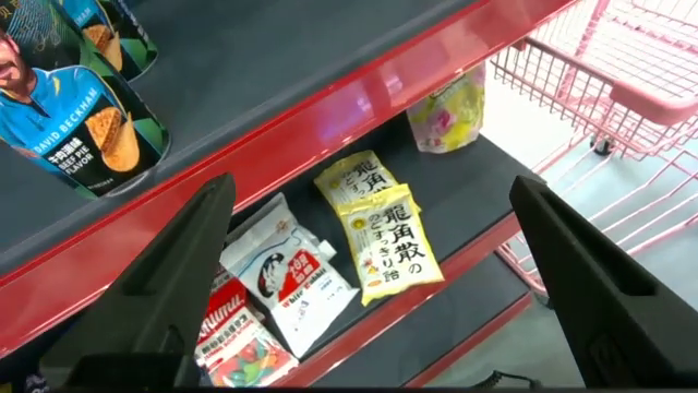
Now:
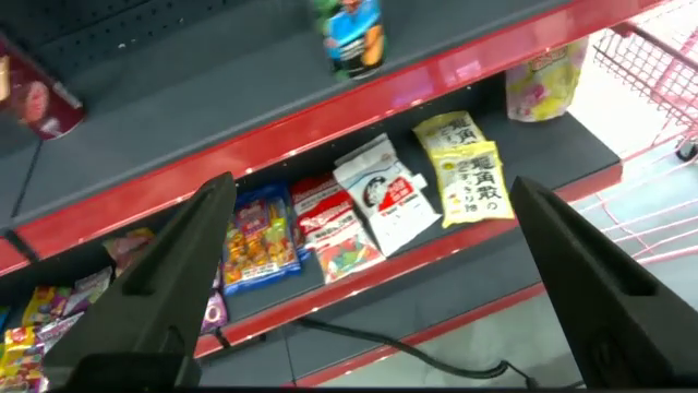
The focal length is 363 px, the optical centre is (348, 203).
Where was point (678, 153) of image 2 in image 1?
[596, 150]
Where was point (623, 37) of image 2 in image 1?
[519, 49]
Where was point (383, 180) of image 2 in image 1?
[281, 258]
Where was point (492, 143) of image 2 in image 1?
[405, 186]
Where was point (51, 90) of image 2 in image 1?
out of view
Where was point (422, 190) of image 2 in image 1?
[331, 261]
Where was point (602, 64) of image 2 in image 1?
[505, 80]
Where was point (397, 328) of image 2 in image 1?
out of view
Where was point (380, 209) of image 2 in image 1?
[281, 297]
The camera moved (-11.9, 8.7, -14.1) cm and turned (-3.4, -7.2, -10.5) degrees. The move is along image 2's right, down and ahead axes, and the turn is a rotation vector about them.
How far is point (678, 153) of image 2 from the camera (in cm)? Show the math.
In image 1: (596, 150)
Lens distortion: small
Without the rotation = (596, 150) rotated by (3.4, 7.2, 10.5) degrees = (680, 177)
Disparity in y = 177 - 153 = 24 px
Pixels from centre = 177 - 203 = -26 px
Depth = (focal length · move down - pixels from centre · move ahead) / disparity = (363 · 8.7 - (-26) · (-14.1)) / 24 = (3158.1 - 366.6) / 24 = 2791.5 / 24 = 116.3 cm
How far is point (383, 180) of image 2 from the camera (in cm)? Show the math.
In image 1: (281, 258)
Lens distortion: small
Without the rotation = (281, 258) rotated by (3.4, 7.2, 10.5) degrees = (321, 227)
Disparity in x = 321 - 383 = -62 px
Pixels from centre = 321 - 348 = -27 px
Depth = (focal length · move right - pixels from centre · move ahead) / disparity = (363 · (-11.9) - (-27) · (-14.1)) / (-62) = (-4319.7 - 380.7) / (-62) = -4700.4 / (-62) = 75.8 cm
